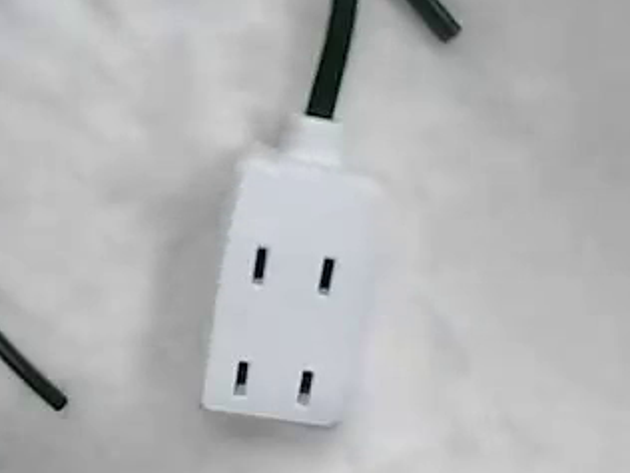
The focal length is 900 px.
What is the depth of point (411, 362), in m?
0.176
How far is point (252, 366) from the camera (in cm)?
16.9
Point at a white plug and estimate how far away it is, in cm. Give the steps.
Location: (300, 258)
Opposite edges: (276, 417), (320, 121)
Size in the image = sqrt((320 - 276)**2 + (417 - 121)**2) = 299 px
Physical size ~ 5.5 cm
Distance from the camera = focal length * physical size / size in the image = 900 * 5.5 / 299 = 16.6 cm
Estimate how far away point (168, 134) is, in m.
0.157
